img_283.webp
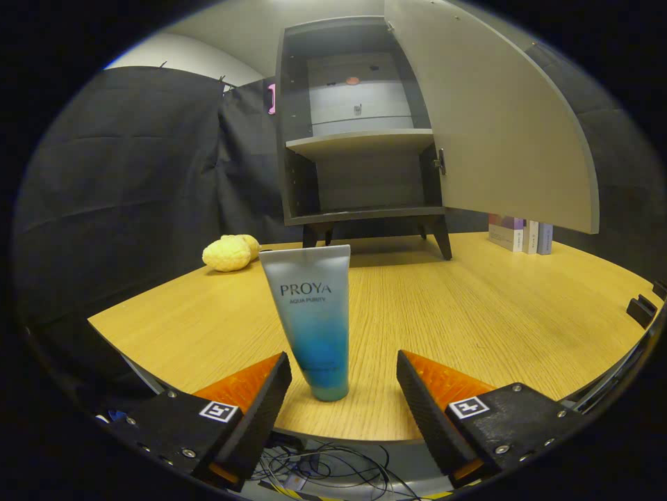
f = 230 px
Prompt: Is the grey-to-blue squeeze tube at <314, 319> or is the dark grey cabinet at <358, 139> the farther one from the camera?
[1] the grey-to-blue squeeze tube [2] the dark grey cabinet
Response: 2

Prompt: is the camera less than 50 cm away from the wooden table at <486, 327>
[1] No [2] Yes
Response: 2

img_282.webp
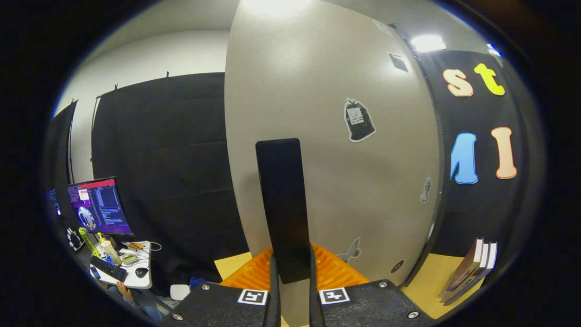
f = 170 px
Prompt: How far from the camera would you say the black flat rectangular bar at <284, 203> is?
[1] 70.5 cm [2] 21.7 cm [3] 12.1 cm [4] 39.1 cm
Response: 3

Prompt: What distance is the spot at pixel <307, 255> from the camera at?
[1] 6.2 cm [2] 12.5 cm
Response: 2

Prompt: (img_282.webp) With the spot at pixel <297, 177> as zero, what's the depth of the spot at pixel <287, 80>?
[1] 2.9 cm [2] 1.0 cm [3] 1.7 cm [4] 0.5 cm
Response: 1

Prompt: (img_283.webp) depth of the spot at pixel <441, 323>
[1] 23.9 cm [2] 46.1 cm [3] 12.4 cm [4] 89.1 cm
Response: 1

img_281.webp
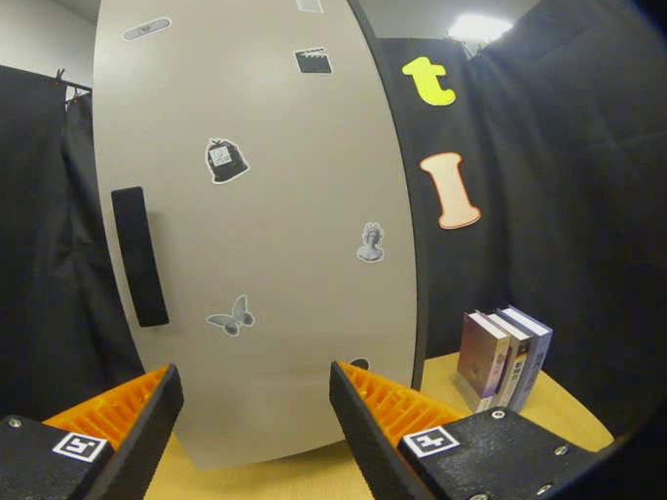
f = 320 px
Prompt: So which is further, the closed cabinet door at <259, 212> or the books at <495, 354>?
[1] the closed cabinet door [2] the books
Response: 2

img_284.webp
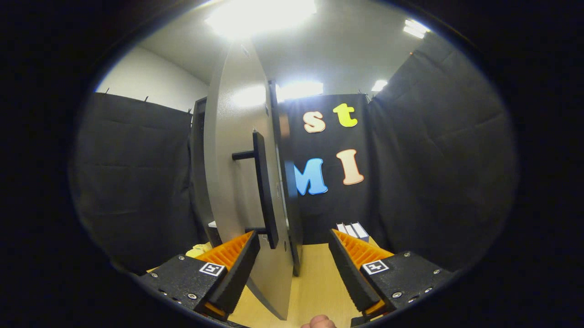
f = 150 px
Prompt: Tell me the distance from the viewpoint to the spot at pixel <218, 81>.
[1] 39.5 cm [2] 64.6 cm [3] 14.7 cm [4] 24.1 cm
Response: 3

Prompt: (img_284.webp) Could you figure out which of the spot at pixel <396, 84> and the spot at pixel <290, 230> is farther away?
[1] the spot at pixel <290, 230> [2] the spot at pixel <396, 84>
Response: 2

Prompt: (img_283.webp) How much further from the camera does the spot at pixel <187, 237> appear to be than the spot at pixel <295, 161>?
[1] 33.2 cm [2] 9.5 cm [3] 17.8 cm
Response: 1

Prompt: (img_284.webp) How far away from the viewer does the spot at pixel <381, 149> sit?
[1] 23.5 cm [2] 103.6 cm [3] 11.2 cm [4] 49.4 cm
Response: 2

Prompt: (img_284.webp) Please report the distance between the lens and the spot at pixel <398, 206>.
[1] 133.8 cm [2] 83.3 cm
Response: 2

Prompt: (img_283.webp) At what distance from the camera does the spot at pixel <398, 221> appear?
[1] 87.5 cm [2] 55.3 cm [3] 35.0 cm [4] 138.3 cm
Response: 1

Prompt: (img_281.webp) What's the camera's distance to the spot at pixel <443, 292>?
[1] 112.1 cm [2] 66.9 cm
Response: 1

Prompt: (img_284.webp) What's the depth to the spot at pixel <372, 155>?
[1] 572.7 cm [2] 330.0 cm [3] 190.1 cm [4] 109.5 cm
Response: 4

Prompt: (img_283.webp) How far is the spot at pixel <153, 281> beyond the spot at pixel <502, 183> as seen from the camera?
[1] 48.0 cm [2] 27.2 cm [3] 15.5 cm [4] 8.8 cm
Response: 1

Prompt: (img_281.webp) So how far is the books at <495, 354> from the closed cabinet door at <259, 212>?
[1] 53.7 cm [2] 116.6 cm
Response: 1

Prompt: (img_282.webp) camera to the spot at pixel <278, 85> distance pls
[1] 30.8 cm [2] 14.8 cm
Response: 2

